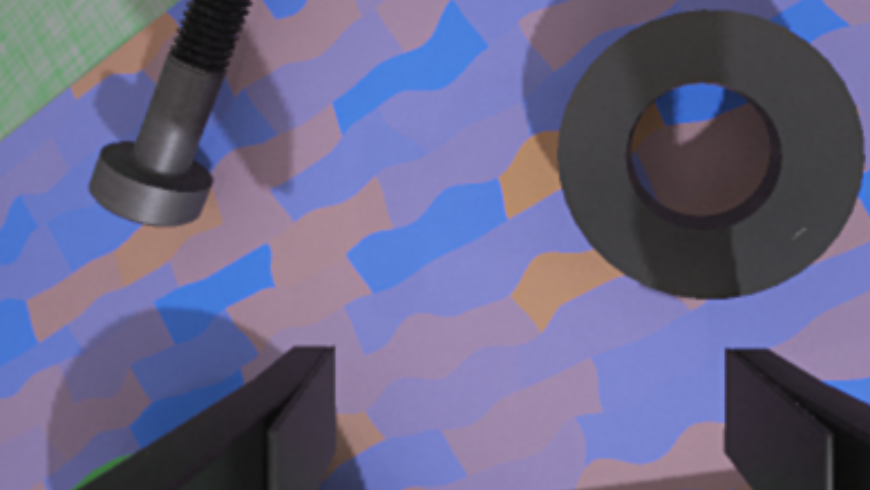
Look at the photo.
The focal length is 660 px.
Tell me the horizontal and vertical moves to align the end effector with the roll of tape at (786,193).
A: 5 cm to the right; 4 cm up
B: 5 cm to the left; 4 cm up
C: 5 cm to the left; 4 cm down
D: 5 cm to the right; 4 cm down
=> A
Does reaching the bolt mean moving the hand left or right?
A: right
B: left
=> B
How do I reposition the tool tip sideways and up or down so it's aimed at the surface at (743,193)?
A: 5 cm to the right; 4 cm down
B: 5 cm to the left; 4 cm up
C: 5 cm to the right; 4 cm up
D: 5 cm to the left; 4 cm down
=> C
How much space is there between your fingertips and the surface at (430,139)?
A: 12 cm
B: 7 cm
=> B
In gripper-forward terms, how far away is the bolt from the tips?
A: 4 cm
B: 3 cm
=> A
